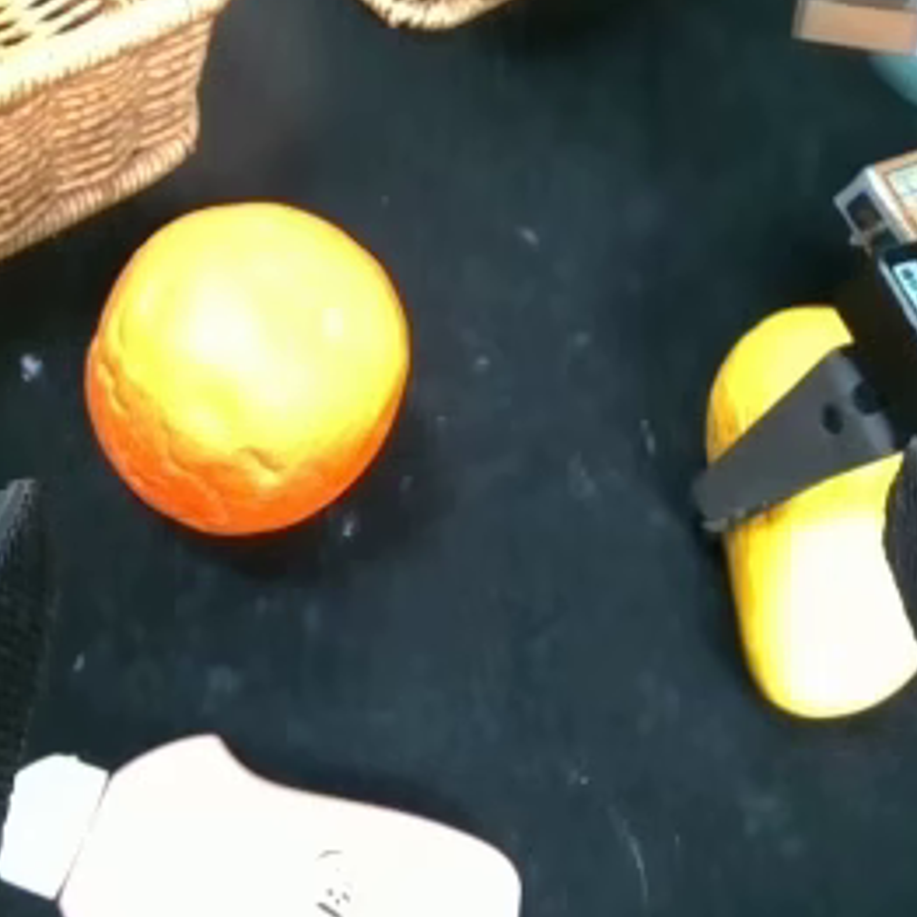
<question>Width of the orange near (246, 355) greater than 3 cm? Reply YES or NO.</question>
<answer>YES</answer>
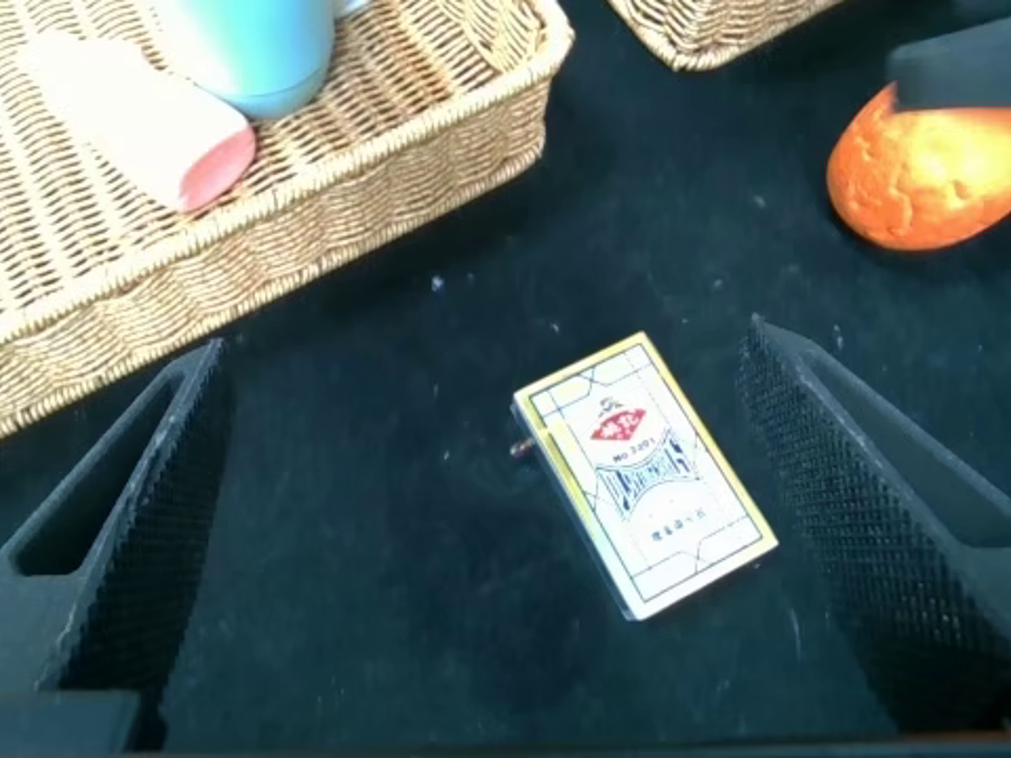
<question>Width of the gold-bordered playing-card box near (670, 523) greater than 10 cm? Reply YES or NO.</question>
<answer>NO</answer>
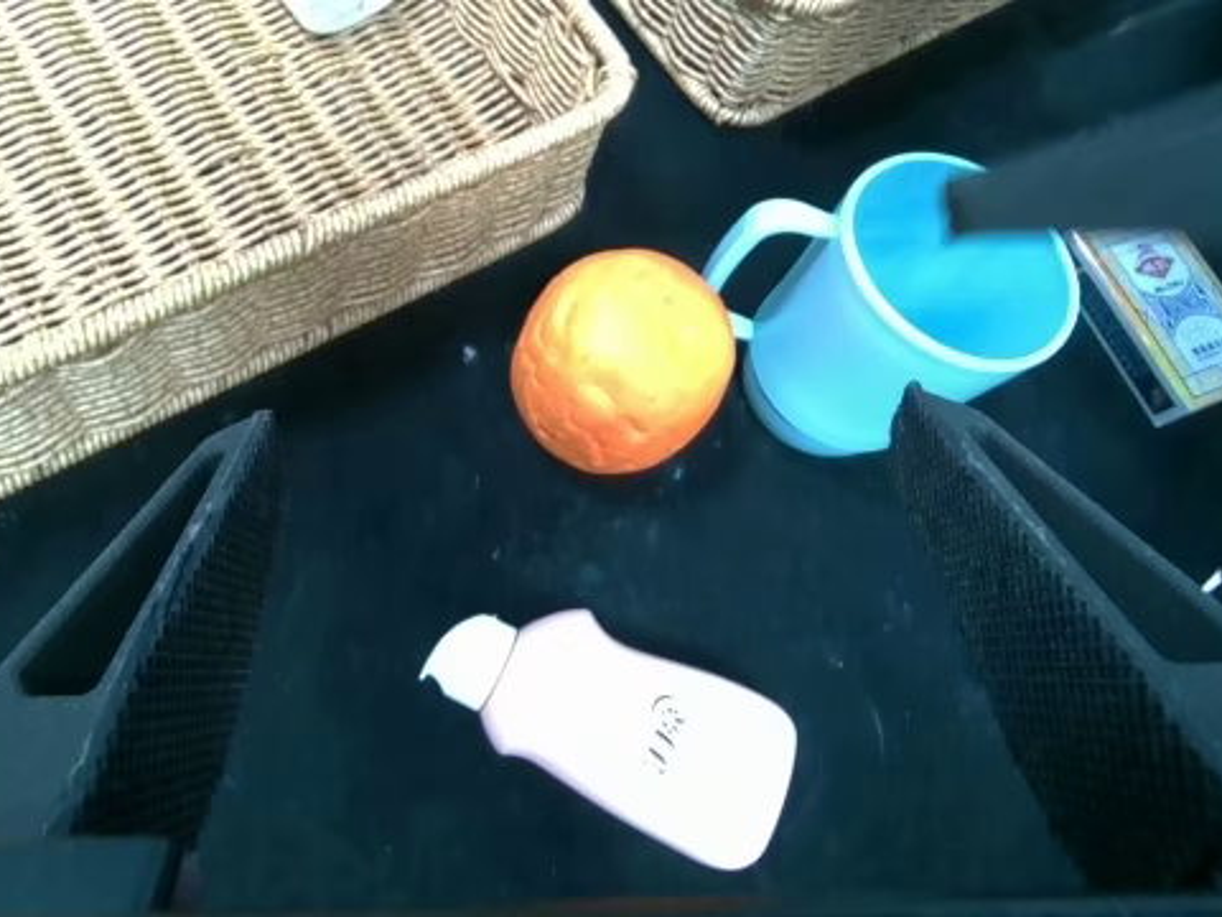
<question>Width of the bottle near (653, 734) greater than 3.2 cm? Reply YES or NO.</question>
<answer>YES</answer>
